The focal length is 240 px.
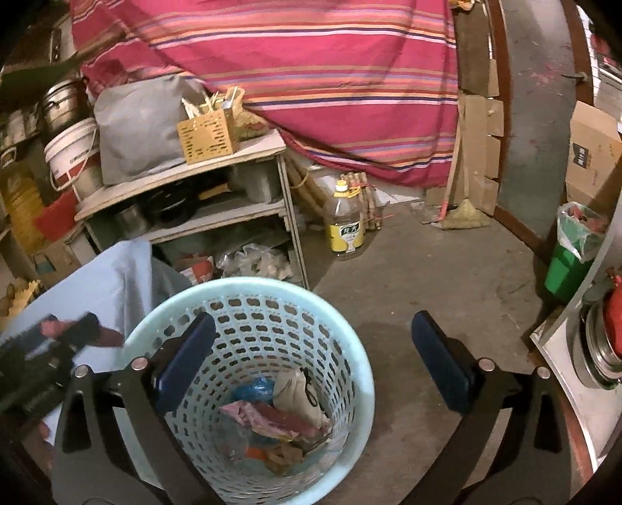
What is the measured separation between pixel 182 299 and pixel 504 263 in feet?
4.103

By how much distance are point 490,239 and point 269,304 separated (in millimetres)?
1265

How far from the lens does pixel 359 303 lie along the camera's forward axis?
2.815ft

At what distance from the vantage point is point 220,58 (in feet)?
2.144

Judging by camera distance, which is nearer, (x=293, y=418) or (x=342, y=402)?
(x=342, y=402)

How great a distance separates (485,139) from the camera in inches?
39.17

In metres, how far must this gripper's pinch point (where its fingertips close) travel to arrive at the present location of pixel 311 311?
0.110

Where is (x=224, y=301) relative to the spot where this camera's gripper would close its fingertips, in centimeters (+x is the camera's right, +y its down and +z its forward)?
(-10.4, 2.8, 14.0)

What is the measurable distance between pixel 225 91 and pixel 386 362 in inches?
43.94

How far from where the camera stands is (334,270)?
100.6 centimetres

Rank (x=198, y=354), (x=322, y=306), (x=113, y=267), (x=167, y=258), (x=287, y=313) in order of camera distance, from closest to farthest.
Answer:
(x=198, y=354)
(x=322, y=306)
(x=287, y=313)
(x=113, y=267)
(x=167, y=258)

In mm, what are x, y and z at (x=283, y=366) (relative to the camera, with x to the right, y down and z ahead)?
(-42, 184, 340)

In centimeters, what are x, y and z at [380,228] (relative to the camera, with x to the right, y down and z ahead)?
(36.7, -10.0, 121.5)

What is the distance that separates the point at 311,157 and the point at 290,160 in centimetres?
18.4

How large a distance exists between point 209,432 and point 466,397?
1.184 ft

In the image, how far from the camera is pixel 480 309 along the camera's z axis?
0.730 metres

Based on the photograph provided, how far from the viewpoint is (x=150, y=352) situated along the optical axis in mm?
213

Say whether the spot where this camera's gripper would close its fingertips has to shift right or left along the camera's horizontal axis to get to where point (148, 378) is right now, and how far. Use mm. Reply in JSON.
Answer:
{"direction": "left", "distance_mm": 57}

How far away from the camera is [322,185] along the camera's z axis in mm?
1149

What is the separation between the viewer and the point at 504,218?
3.514 ft

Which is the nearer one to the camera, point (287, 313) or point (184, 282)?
point (287, 313)

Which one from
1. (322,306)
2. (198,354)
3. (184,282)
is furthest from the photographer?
(184,282)

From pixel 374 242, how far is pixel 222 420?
0.998 meters

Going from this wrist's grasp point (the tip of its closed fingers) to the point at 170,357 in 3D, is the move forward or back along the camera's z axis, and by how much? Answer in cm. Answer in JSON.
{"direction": "back", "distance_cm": 5.9}

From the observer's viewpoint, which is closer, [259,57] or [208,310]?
[208,310]

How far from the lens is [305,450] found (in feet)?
0.852

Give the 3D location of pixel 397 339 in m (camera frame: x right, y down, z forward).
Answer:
(0.288, 0.303, 0.717)
